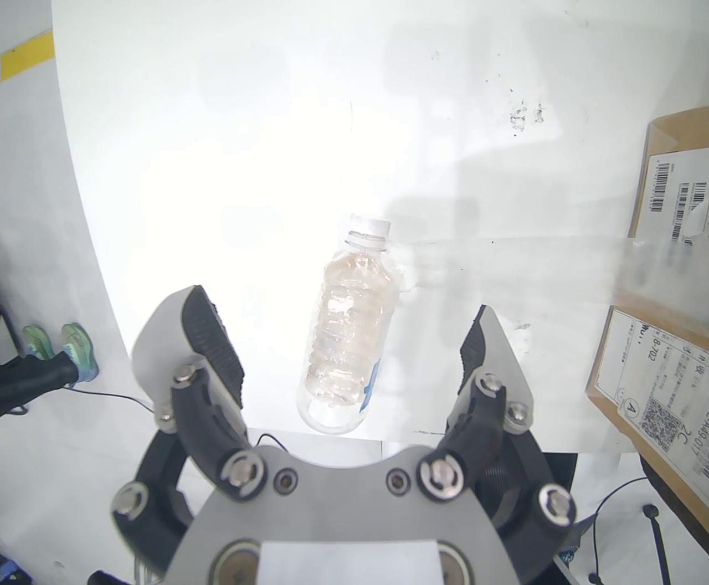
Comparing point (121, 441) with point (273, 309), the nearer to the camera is point (273, 309).
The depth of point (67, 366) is 41.2 inches.
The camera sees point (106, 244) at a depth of 10.6 inches.
